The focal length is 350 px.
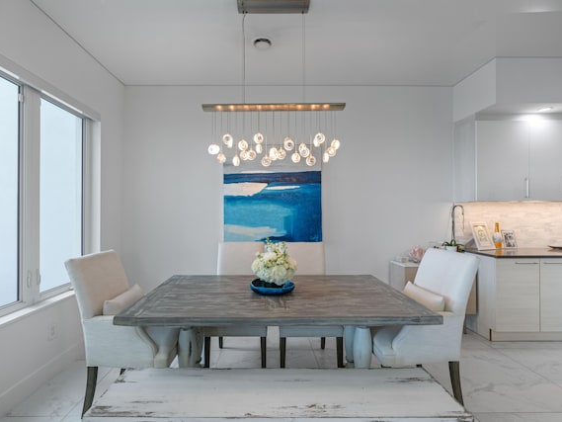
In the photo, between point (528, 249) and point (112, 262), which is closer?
point (112, 262)

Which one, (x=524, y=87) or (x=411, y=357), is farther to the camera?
(x=524, y=87)

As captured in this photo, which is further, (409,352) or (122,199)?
(122,199)

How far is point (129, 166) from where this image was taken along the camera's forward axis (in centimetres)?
404

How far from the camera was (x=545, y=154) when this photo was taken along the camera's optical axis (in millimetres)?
3791

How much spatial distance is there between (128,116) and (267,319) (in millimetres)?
3283

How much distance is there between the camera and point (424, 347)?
2087mm

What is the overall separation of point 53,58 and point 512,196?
4425 mm

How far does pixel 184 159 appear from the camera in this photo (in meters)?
4.07

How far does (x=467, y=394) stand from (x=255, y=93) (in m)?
3.45

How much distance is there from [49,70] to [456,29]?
10.6ft

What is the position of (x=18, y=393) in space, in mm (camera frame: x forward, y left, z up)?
(2232, 1706, -1186)

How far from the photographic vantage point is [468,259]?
7.14 ft

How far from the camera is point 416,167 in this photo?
423cm

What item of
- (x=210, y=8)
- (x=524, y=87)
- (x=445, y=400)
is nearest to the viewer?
(x=445, y=400)

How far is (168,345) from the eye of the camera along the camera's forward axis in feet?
6.68

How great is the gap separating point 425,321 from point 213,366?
5.93ft

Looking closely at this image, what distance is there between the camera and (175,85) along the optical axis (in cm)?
405

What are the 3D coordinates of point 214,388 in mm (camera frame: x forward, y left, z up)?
(1619, 306, -818)

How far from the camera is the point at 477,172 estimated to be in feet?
12.5

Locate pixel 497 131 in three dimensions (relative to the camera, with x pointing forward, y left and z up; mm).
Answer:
(3814, -2261, 828)

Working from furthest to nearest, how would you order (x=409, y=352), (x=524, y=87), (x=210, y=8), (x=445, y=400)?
(x=524, y=87) → (x=210, y=8) → (x=409, y=352) → (x=445, y=400)

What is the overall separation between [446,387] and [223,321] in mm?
1828
